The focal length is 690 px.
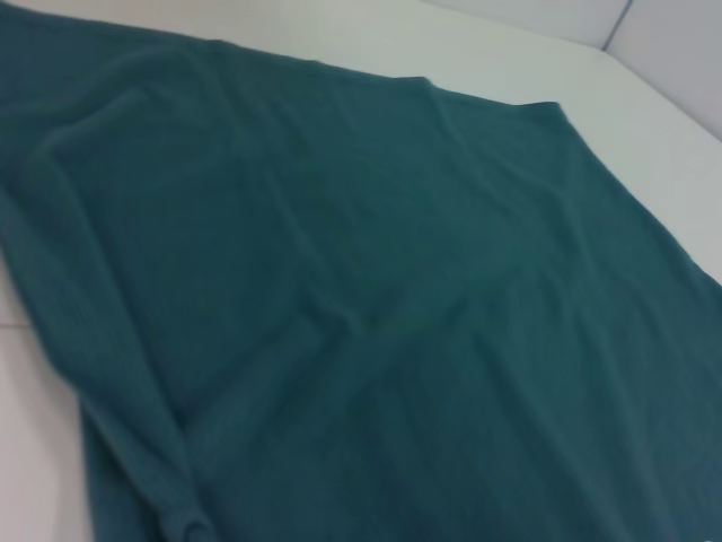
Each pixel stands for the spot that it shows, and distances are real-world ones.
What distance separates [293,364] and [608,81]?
73.8cm

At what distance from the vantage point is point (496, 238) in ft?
1.519

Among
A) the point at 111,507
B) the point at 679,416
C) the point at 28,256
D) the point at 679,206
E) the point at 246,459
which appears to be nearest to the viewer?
the point at 111,507

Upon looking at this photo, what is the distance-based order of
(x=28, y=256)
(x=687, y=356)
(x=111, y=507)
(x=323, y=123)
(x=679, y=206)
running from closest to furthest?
(x=111, y=507) < (x=28, y=256) < (x=687, y=356) < (x=323, y=123) < (x=679, y=206)

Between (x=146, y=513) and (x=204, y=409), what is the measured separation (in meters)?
0.049

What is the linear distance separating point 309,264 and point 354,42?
38.8 cm

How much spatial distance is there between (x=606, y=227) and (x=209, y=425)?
0.376 meters

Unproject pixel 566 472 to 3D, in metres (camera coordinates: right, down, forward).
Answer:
(0.097, 0.089, 0.314)

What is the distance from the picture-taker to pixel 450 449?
30.1 cm

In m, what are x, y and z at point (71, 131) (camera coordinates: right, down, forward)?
(-0.158, -0.081, 0.388)

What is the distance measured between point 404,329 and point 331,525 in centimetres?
12.6

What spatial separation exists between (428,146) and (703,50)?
0.548 m

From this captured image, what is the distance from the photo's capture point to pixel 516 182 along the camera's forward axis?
54.4 centimetres

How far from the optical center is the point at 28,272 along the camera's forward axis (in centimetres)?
29.9

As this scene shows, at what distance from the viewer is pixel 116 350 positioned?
11.04 inches

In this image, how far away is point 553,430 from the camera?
13.10 inches

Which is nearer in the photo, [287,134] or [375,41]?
[287,134]

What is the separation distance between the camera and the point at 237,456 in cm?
26.1

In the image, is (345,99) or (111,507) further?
(345,99)

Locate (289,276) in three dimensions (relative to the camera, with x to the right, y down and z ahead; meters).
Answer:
(-0.034, 0.000, 0.358)

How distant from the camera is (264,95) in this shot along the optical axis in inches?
20.03

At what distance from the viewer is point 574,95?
0.793 m

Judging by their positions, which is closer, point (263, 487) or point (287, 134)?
point (263, 487)
